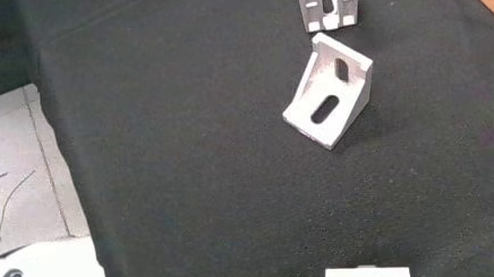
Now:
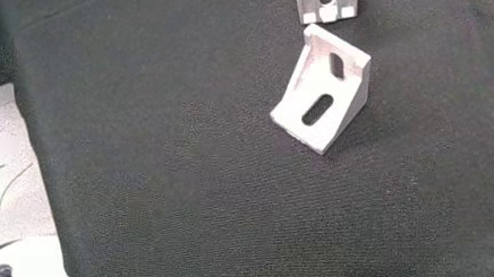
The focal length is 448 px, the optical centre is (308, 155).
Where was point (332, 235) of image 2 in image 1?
[342, 221]
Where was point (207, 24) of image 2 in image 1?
[220, 33]
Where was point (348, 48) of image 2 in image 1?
[352, 53]
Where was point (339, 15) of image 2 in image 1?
[341, 23]
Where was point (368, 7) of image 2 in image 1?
[367, 14]
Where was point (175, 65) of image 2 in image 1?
[192, 71]
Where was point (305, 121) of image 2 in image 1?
[314, 120]
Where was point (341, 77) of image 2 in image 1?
[346, 79]
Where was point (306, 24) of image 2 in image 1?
[312, 32]
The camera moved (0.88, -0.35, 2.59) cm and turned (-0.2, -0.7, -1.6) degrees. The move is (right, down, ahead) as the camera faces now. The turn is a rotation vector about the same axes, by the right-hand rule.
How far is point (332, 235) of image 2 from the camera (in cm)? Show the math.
Match in image 1: (342, 221)
Lens distortion: small
Corrected for the turn = (342, 221) rotated by (0.2, 0.7, 1.6) degrees = (346, 220)
Shift in y = 220 − 235 = -15 px
Pixels from centre = 220 − 155 = 65 px
Depth = (focal length × move down − pixels from centre × move ahead) ÷ shift = (448 × (-0.35) − 65 × 2.59) ÷ (-15) = (-156.8 − 168.35) ÷ (-15) = -325.15 ÷ (-15) = 21.7 cm
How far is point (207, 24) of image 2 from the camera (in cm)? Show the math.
Match in image 1: (220, 33)
Lens distortion: small
Corrected for the turn = (220, 33) rotated by (0.2, 0.7, 1.6) degrees = (229, 29)
Shift in x = 229 − 207 = 22 px
Pixels from centre = 229 − 308 = -79 px
Depth = (focal length × move right − pixels from centre × move ahead) ÷ shift = (448 × 0.88 − (-79) × 2.59) ÷ 22 = (394.24 − (-204.61)) ÷ 22 = 598.85 ÷ 22 = 27.2 cm
